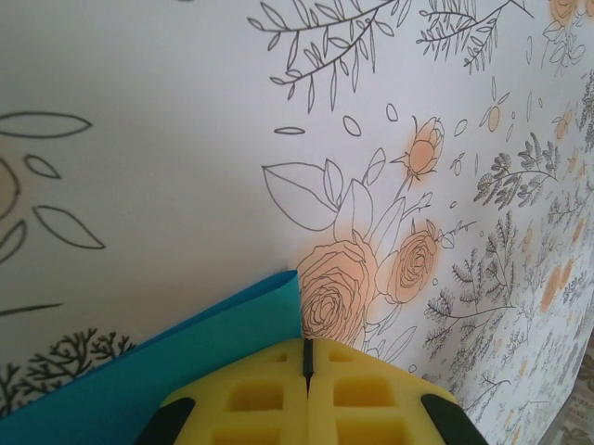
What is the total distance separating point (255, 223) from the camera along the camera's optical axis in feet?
0.244

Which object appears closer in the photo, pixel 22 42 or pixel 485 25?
pixel 22 42

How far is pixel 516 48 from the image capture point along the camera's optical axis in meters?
0.134

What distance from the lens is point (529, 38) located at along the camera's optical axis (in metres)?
0.139

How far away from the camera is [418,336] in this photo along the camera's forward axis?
140 millimetres

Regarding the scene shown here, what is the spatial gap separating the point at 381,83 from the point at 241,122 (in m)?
0.041

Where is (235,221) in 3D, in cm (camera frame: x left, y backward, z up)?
(1.3, -7.1, 0.0)

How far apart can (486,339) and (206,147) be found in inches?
7.81

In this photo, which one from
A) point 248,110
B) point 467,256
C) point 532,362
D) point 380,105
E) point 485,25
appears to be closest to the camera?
point 248,110

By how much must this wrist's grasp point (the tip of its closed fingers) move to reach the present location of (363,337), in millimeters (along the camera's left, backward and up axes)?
(-18, -20, -2)

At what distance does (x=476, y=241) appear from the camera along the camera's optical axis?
0.154 m

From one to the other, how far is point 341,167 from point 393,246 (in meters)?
0.037

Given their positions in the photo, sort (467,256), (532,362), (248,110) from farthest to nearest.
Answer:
(532,362), (467,256), (248,110)

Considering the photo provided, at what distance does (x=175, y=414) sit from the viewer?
0.059m

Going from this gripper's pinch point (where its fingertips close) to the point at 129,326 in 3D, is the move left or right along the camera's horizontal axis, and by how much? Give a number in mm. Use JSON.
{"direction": "left", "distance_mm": 31}

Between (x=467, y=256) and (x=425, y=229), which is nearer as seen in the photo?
(x=425, y=229)

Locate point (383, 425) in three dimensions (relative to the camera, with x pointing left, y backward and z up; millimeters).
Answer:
(-13, -58, -32)

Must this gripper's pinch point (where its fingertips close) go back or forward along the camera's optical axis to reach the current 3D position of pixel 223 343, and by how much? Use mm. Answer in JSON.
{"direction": "back", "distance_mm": 19}

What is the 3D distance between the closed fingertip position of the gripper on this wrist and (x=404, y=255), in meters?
0.046

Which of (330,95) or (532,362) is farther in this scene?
(532,362)

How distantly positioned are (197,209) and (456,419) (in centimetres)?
5.5

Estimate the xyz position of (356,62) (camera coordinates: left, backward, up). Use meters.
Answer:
(-0.013, -0.082, 0.036)

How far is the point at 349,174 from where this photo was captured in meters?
0.090

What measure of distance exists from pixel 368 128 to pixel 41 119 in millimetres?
68

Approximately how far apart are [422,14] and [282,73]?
4.9 cm

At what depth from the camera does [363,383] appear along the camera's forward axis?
7.0cm

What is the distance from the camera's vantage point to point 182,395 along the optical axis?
0.065m
